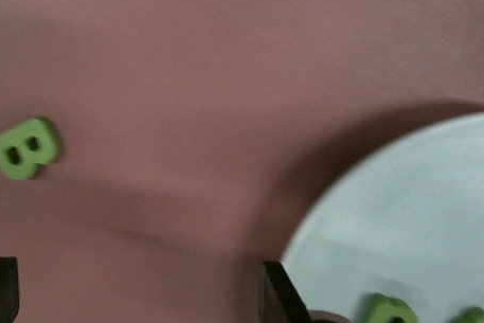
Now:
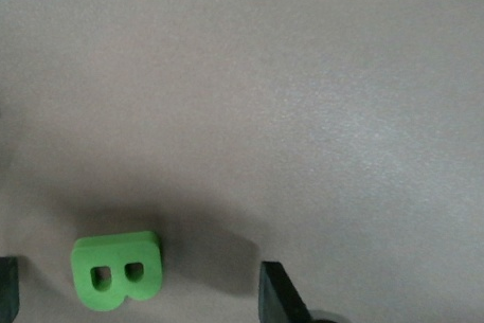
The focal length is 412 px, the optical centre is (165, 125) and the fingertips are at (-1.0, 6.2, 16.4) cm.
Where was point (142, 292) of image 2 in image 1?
[45, 157]
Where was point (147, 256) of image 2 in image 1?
[36, 130]
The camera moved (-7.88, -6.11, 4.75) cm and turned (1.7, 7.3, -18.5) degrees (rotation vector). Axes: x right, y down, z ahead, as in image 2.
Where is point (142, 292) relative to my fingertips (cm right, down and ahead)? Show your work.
Same point in image 1: (45, 157)
Lens distortion: small
With the camera's turn undone = (45, 157) rotated by (-1.7, -7.3, 18.5) degrees = (-20, 121)
Parallax in y = 121 - 292 = -171 px
Pixels from centre = 121 - 125 = -4 px
Depth = (focal length · move down - pixels from centre · move ahead) / parallax = (412 · (-6.11) - (-4) · 4.75) / (-171) = (-2517.32 - (-19)) / (-171) = -2498.32 / (-171) = 14.6 cm
Right of the camera = (x - centre x) · depth / focal length = (142 - 165) · 14.6 / 412 = -0.8 cm
Down from the camera = (y - centre y) · depth / focal length = (292 - 125) · 14.6 / 412 = 5.9 cm
Offset = (right, down, depth) - fingertips = (-0.8, 5.9, 14.6) - (-1.0, 6.2, 16.4) = (0.2, -0.3, -1.8) cm
If I closed now, would that point be between the fingertips? yes
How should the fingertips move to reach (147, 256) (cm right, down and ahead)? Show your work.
Same point in image 1: (36, 130)
Lens distortion: small
With the camera's turn undone = (36, 130) rotated by (-1.7, -7.3, 18.5) degrees = (-20, 91)
Parallax in x = -20 - 147 = -167 px
Pixels from centre = -20 - 165 = -185 px
Depth = (focal length · move right - pixels from centre · move ahead) / parallax = (412 · (-7.88) - (-185) · 4.75) / (-167) = (-3246.56 - (-878.75)) / (-167) = -2367.81 / (-167) = 14.2 cm
Right of the camera = (x - centre x) · depth / focal length = (147 - 165) · 14.2 / 412 = -0.6 cm
Down from the camera = (y - centre y) · depth / focal length = (256 - 125) · 14.2 / 412 = 4.5 cm
Offset = (right, down, depth) - fingertips = (-0.6, 4.5, 14.2) - (-1.0, 6.2, 16.4) = (0.4, -1.7, -2.2) cm
If I closed now, would that point be between the fingertips? no
